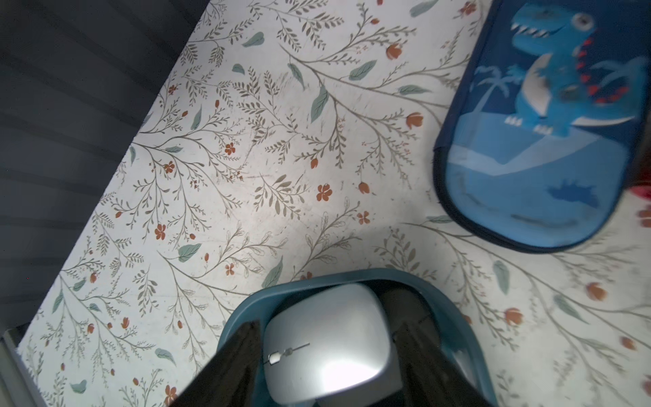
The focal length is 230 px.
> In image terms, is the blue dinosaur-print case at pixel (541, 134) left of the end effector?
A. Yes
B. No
B
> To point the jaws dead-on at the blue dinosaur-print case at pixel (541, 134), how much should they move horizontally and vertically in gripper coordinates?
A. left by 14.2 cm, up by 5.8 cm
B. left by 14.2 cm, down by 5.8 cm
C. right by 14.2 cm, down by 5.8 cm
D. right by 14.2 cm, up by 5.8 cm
D
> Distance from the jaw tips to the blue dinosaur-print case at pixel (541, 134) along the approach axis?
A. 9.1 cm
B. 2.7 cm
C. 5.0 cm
A
